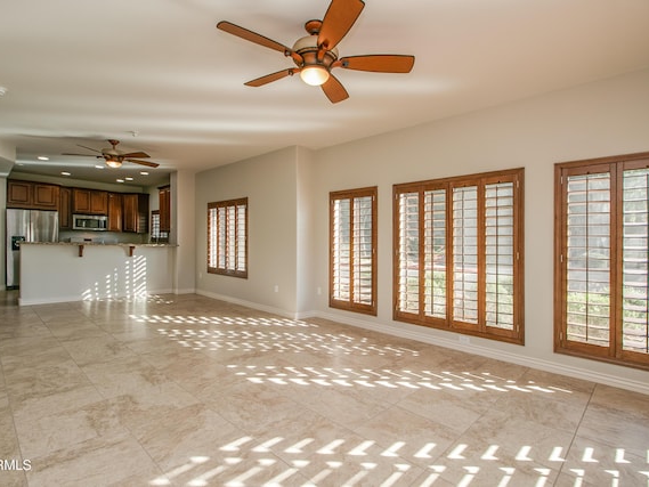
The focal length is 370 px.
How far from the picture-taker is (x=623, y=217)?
3.20 meters

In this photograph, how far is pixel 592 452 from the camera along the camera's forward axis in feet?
7.38

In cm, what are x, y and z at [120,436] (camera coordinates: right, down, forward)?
(-129, 121, 227)

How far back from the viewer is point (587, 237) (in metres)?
3.39

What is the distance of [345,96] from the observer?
3.01m

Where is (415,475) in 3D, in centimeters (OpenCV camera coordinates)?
(49, 125, 198)

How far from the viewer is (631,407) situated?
285cm

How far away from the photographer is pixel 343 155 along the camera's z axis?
5.51m

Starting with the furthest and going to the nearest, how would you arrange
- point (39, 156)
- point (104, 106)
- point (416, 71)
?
point (39, 156) > point (104, 106) > point (416, 71)

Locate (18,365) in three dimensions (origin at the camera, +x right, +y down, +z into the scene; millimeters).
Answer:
(-2946, 1176, 3442)

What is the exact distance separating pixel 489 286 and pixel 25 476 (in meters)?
4.04

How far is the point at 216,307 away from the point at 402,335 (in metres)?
3.44

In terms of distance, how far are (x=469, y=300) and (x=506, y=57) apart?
2433mm

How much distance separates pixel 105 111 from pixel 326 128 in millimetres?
2630

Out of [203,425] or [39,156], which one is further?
[39,156]

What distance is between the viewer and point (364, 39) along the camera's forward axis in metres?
2.70

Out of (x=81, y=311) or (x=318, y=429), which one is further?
(x=81, y=311)

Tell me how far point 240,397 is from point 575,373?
3039mm

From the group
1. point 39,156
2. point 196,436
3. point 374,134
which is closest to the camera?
point 196,436

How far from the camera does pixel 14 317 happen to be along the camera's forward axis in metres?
5.40

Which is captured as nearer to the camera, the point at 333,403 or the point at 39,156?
the point at 333,403

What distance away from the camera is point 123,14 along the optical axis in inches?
94.0

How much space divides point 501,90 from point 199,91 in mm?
2969
